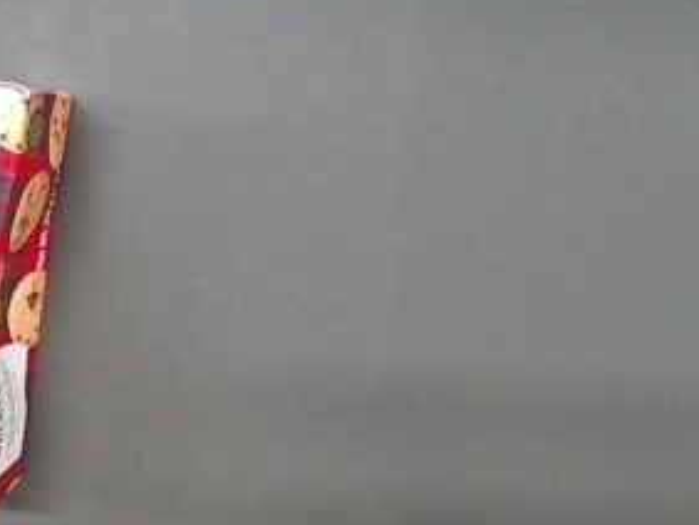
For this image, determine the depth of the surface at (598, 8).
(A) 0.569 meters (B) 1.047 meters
A

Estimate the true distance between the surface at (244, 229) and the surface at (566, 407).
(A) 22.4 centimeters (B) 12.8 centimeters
A

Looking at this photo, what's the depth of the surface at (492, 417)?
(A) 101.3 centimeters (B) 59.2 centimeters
B

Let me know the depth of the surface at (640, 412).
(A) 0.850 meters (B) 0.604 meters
B

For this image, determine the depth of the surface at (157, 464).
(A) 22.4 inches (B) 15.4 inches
A

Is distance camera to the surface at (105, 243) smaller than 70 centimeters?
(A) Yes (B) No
A

